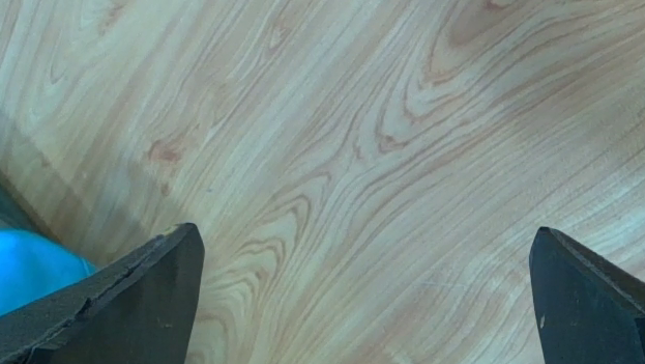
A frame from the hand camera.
closer: pixel (347, 261) or pixel (69, 101): pixel (347, 261)
closer: pixel (631, 194) or pixel (104, 70): pixel (631, 194)
closer: pixel (134, 167) or pixel (344, 75): pixel (344, 75)
pixel (69, 101) ↔ pixel (631, 194) distance: 0.319 meters
